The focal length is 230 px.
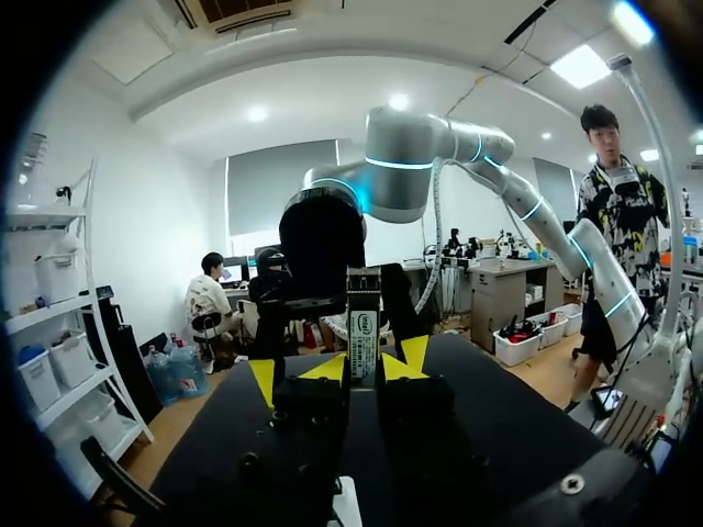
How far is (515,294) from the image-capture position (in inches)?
66.40

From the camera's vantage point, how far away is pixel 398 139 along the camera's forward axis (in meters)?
0.260

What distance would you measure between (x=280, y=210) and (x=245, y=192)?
0.631 metres

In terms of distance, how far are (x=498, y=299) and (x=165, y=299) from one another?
330.2 centimetres

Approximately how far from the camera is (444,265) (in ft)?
8.239

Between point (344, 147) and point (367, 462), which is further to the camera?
point (344, 147)

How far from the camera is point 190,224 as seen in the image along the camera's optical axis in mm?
2401

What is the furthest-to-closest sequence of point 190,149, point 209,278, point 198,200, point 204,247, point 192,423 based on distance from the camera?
point 204,247 → point 198,200 → point 190,149 → point 209,278 → point 192,423

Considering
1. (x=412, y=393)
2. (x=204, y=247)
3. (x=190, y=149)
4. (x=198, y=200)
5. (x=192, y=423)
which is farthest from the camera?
(x=204, y=247)

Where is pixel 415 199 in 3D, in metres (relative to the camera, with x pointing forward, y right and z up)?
(0.312, 0.075, 0.098)

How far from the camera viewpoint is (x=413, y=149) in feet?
0.878

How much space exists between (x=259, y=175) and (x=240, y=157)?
496 millimetres

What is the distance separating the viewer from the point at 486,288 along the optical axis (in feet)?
5.884

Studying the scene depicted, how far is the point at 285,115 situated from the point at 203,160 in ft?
5.260

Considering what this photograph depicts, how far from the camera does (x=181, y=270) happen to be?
2.203 metres

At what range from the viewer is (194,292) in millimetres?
1725

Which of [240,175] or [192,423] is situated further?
[240,175]

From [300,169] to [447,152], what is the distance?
116.92 inches

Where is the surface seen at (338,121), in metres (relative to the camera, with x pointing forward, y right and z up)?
(2.352, -0.282, 1.761)

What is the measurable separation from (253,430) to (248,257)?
288.8 centimetres

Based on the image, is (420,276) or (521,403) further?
(420,276)

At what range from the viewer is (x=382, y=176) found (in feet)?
0.963

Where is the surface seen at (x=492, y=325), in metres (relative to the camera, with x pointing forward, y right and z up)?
(1.712, 1.112, -0.486)
